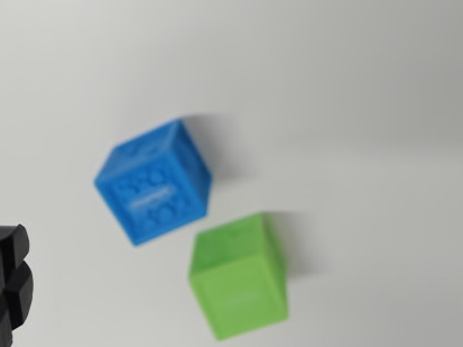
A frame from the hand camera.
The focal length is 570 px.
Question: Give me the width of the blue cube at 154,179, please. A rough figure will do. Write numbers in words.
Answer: seven centimetres

